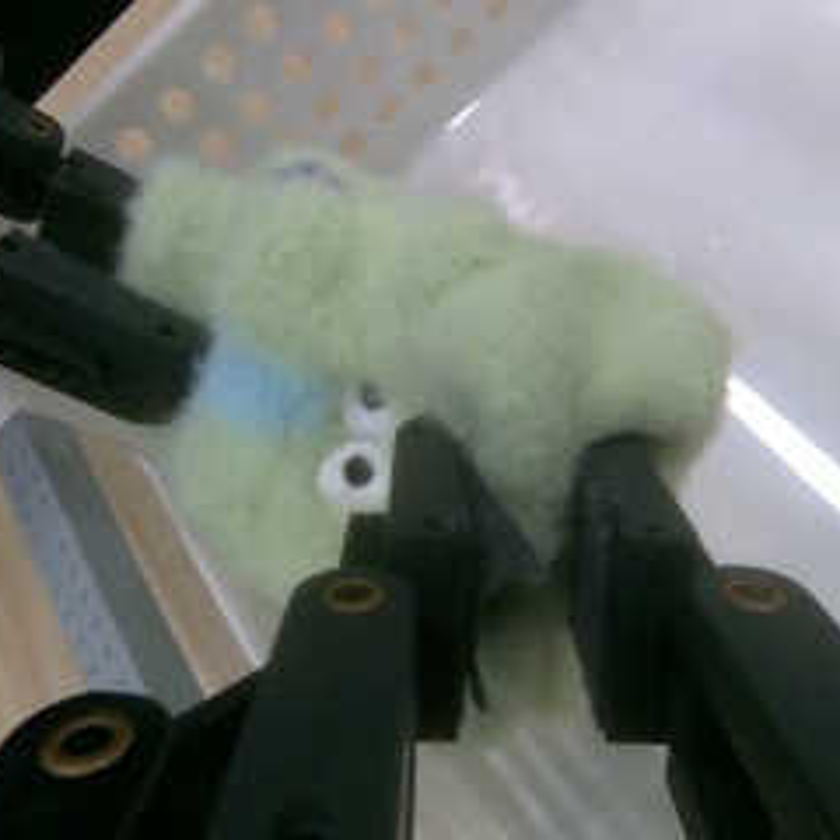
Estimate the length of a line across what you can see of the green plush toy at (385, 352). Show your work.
True span ≈ 6.8 cm
Opposite edges: (196, 385), (693, 300)
Span in pixels = √((693 − 196)² + (385 − 300)²) = 504 px
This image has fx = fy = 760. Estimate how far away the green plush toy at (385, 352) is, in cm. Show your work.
Distance = focal length × true span ÷ span in pixels = 760 × 6.8 ÷ 504 = 10.3 cm
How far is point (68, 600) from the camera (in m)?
0.134
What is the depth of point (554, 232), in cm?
21.8
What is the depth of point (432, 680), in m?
0.075
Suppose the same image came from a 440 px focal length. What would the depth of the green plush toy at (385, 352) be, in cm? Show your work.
Distance = focal length × true span ÷ span in pixels = 440 × 6.8 ÷ 504 = 5.9 cm
